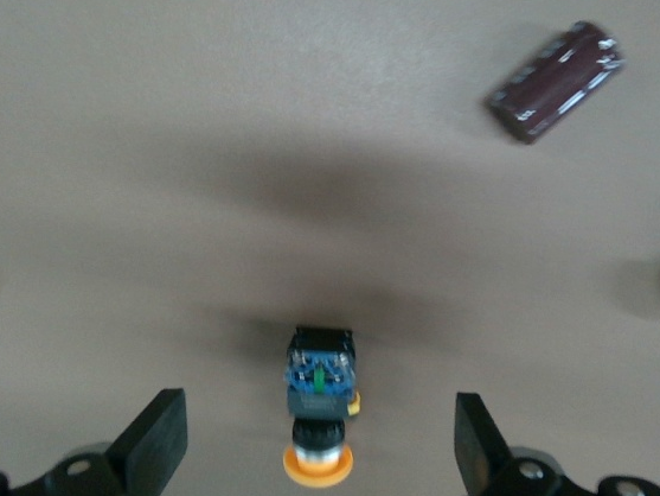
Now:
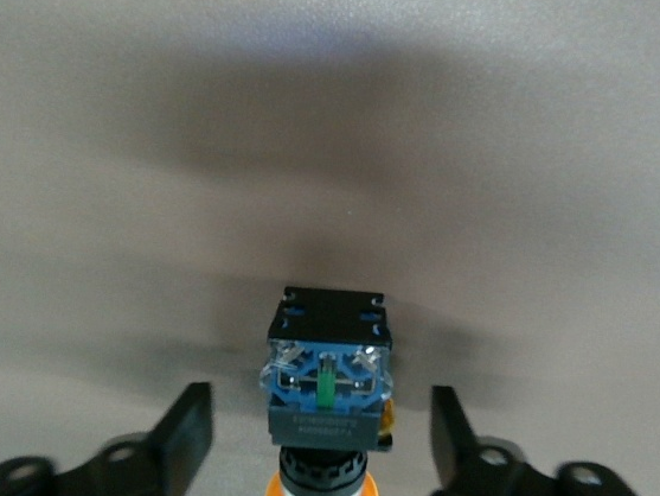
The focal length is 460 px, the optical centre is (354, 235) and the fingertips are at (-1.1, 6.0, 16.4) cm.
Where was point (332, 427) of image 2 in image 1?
[323, 405]
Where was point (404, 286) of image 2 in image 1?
[364, 325]
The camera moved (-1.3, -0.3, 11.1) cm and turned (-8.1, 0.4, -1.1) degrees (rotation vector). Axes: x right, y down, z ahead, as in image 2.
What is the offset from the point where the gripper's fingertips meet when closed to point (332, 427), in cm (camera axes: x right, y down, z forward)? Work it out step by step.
In image 1: (323, 405)
Lens distortion: small
Corrected for the turn = (323, 405) rotated by (8.1, -0.4, 1.1) degrees = (319, 334)
Parallax in y = 334 - 427 = -93 px
Pixels from centre = 334 - 235 = 99 px
Depth = (focal length * move down - pixels from centre * move ahead) / parallax = (460 * (-0.3) - 99 * 11.1) / (-93) = (-138 - 1098.9) / (-93) = -1236.9 / (-93) = 13.3 cm
Right of the camera = (x - centre x) * depth / focal length = (332 - 354) * 13.3 / 460 = -0.6 cm
Down from the camera = (y - centre y) * depth / focal length = (427 - 235) * 13.3 / 460 = 5.6 cm
From the fingertips = (right, down, depth) - fingertips = (-0.6, 5.6, 13.3) - (-1.1, 6.0, 16.4) = (0.5, -0.4, -3.1) cm
Between the fingers? maybe
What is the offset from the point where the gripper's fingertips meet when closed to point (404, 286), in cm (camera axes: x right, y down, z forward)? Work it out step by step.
In image 1: (364, 325)
Lens distortion: small
Corrected for the turn = (364, 325) rotated by (8.1, -0.4, 1.1) degrees = (360, 259)
Parallax in x = 360 - 404 = -44 px
Pixels from centre = 360 - 354 = 6 px
Depth = (focal length * move right - pixels from centre * move ahead) / parallax = (460 * (-1.3) - 6 * 11.1) / (-44) = (-598 - 66.6) / (-44) = -664.6 / (-44) = 15.1 cm
Right of the camera = (x - centre x) * depth / focal length = (404 - 354) * 15.1 / 460 = 1.6 cm
Down from the camera = (y - centre y) * depth / focal length = (286 - 235) * 15.1 / 460 = 1.7 cm
From the fingertips = (right, down, depth) - fingertips = (1.6, 1.7, 15.1) - (-1.1, 6.0, 16.4) = (2.7, -4.3, -1.3) cm
Between the fingers? no
